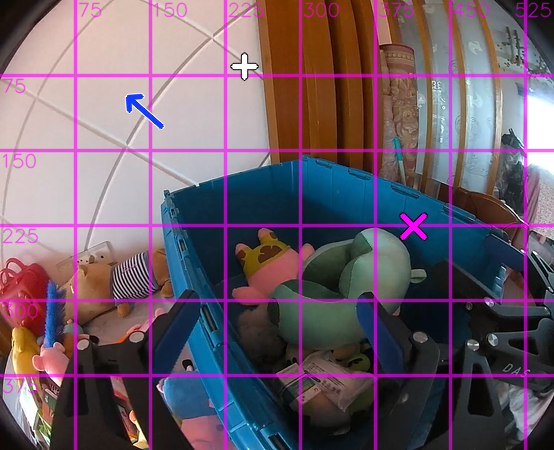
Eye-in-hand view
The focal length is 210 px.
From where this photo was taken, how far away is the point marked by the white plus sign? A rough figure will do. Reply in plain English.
515 millimetres, roughly.
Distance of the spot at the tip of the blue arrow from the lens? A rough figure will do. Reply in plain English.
Around 392 millimetres.
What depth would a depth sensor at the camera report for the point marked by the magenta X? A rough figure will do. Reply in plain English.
343 millimetres, roughly.
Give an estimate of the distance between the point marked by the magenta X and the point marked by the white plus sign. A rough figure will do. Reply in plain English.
Roughly 649 millimetres in a straight line.
